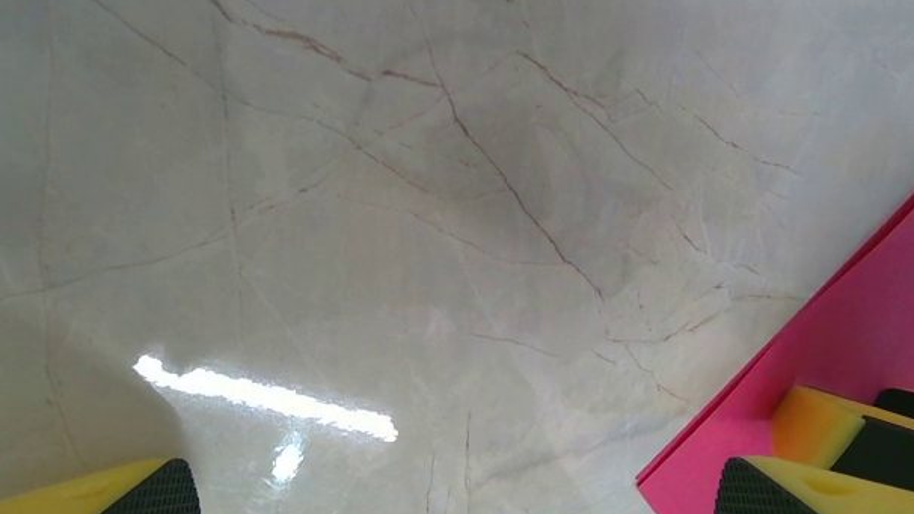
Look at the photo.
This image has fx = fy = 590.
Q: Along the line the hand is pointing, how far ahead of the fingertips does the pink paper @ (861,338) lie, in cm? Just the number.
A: 9.3
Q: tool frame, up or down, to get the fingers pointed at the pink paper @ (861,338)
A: down
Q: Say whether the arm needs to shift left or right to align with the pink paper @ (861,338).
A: right
